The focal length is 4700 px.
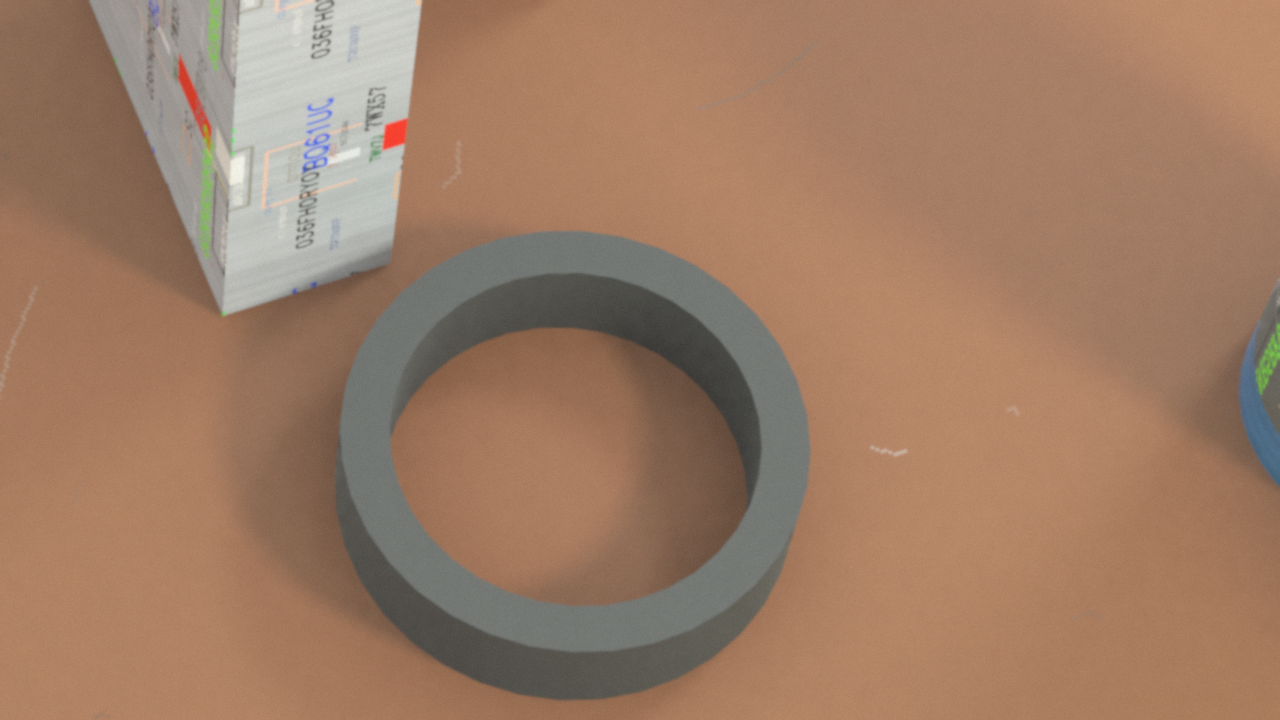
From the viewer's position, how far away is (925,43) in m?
1.038

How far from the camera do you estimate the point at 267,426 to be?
3.204ft

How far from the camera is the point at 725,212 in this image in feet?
3.320

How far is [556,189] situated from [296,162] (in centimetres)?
8.6

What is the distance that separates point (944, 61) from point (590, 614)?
0.560ft

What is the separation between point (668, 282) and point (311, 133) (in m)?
0.087

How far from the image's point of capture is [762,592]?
95.8 cm

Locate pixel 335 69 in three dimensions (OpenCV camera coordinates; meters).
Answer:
(-0.059, -0.057, 0.915)

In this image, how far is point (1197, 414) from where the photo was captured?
1001 mm

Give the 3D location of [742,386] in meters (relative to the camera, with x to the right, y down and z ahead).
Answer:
(0.021, 0.005, 0.969)

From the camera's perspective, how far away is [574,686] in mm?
949

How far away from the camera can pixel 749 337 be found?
97.1cm

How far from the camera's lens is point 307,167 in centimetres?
94.5

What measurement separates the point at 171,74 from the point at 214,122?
3.0cm

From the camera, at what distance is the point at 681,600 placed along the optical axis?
0.941 metres

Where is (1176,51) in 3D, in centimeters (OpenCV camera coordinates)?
(11.9, -6.8, 104.3)

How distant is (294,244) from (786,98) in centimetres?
12.2

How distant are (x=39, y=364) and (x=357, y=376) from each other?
0.231 feet
